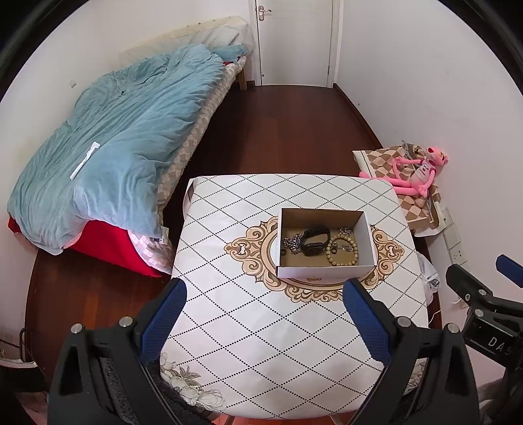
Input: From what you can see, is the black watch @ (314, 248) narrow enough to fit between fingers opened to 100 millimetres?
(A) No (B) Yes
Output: B
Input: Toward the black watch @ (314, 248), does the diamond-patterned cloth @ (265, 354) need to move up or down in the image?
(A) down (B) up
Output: B
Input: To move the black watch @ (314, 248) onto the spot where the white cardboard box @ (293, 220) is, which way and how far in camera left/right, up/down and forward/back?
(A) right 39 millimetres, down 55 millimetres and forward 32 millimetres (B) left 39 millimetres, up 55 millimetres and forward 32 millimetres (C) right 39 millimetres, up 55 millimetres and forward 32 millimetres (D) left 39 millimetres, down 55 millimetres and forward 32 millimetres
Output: B
